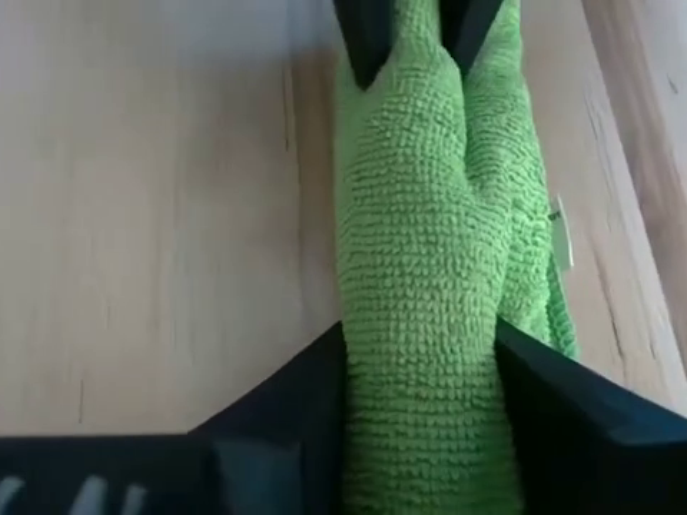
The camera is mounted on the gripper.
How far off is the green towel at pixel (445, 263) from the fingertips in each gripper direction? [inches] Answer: 0.1 inches right, 1.0 inches up and 0.7 inches back to reach the green towel.
